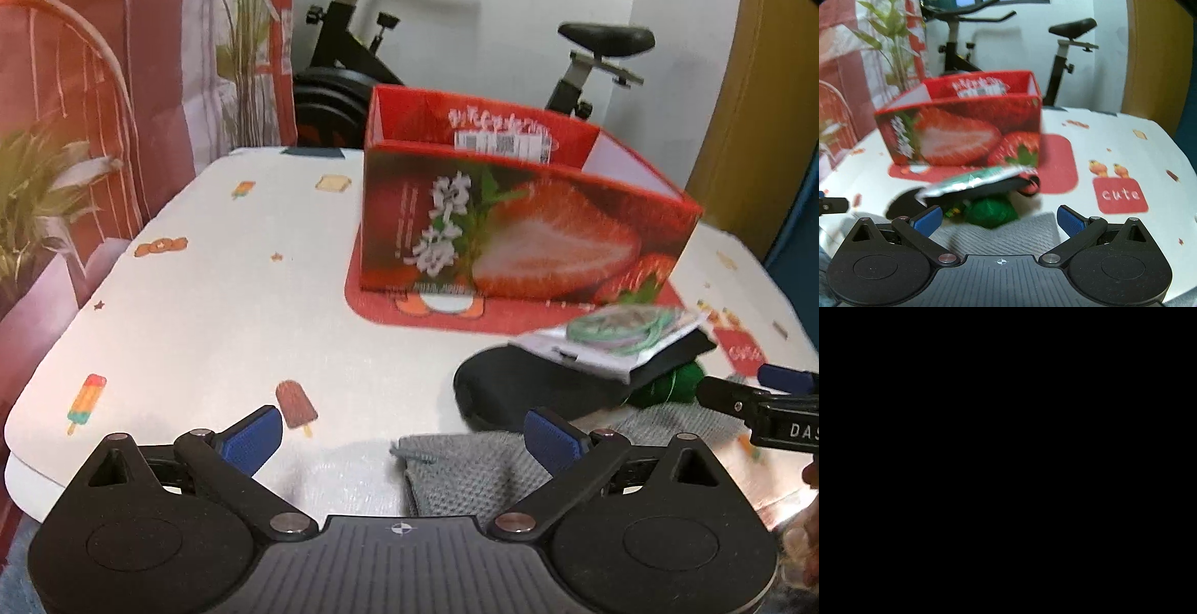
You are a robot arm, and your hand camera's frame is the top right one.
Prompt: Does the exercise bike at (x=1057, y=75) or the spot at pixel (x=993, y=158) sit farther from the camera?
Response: the exercise bike at (x=1057, y=75)

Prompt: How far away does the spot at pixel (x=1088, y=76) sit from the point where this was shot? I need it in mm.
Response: 945 mm

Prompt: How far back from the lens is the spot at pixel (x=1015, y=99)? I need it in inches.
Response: 9.0 in

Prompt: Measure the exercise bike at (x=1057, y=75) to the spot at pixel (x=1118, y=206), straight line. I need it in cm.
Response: 75.8 cm

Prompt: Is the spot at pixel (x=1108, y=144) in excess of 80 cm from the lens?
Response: no

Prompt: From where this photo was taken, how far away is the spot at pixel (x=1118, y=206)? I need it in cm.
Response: 21.4 cm

